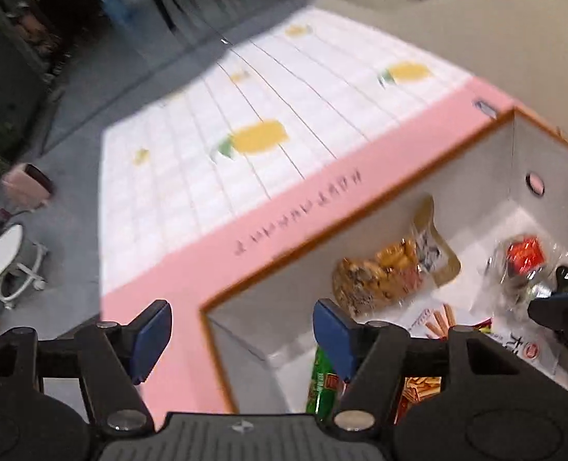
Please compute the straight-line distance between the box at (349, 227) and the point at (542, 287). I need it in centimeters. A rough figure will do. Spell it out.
sixteen centimetres
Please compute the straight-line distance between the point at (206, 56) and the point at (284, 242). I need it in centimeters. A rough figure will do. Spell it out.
one hundred eighty-nine centimetres
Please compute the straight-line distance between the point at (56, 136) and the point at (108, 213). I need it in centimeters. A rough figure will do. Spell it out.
two hundred twelve centimetres
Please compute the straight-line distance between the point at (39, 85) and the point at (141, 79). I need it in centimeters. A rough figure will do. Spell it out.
one hundred sixty-five centimetres
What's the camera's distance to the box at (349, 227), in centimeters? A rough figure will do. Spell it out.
twenty-six centimetres
